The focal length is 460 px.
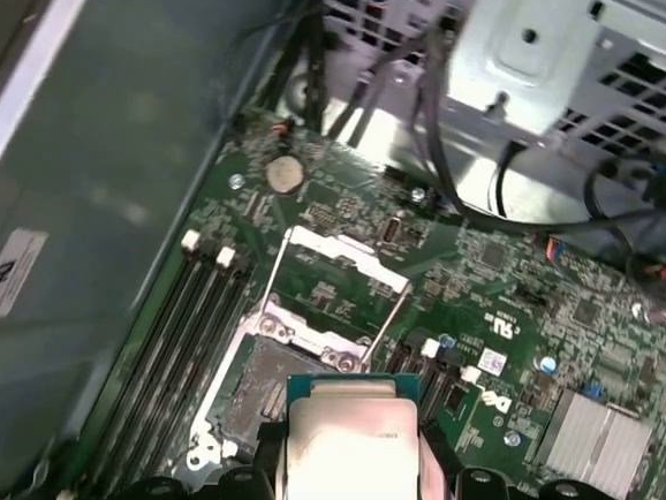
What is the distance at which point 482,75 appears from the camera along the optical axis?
0.176 metres

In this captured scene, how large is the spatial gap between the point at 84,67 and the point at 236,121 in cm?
12.9

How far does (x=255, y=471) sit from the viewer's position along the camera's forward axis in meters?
0.107

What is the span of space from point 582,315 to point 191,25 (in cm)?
23.8

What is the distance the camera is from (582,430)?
0.234 metres

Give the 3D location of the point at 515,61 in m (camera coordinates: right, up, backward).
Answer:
(0.070, 0.072, -0.177)

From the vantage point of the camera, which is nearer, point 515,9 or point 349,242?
point 515,9

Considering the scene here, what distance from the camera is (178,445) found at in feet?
0.790

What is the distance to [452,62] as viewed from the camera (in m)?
0.177

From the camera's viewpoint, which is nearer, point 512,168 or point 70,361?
point 70,361

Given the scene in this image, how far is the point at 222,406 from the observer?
9.51 inches

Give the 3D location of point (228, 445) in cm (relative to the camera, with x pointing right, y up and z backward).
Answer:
(-5.5, -10.3, -23.8)

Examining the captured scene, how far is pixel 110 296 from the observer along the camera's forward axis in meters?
0.213

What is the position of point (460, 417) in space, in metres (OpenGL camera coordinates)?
(0.067, -0.089, -0.241)

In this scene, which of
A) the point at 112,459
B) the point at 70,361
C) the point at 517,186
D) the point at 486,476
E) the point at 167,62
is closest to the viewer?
the point at 486,476

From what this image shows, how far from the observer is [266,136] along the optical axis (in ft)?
0.847

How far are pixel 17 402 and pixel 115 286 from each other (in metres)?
0.061

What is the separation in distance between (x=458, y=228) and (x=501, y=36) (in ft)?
0.341

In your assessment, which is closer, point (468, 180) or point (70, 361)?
point (70, 361)

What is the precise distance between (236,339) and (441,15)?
0.629ft

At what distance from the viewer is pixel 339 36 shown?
0.899ft

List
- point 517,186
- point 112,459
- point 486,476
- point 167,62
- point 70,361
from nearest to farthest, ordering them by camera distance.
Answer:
point 486,476
point 167,62
point 70,361
point 112,459
point 517,186

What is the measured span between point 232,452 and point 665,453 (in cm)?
23.0
